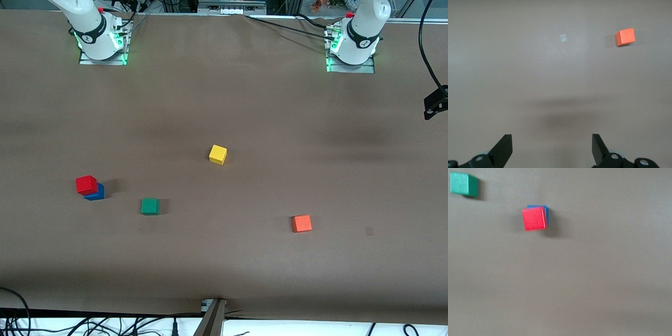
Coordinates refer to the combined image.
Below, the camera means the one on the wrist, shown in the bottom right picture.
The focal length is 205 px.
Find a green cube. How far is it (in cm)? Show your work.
Location: (464, 184)
Endpoints: (463, 195), (465, 172)
Apparent size = √((465 - 463)² + (195 - 172)²) = 23 px
Physical size ≈ 5.4 cm
Distance = focal length · physical size / apparent size = 205 · 5.4 / 23 = 48.1 cm
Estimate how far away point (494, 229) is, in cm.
58.2
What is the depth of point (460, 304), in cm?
65.2
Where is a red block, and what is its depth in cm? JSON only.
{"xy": [534, 218], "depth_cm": 48.2}
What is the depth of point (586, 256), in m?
0.589
